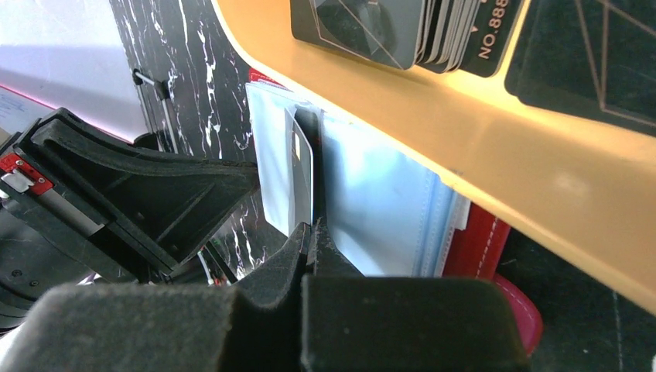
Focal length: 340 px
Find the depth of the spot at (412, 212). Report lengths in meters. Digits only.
0.116
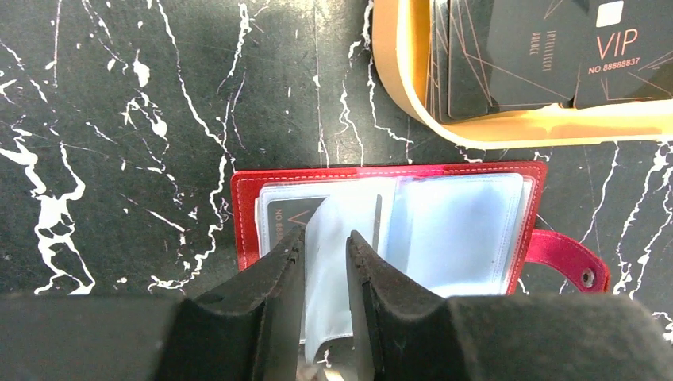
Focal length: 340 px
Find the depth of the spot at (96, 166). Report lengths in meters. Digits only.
0.146
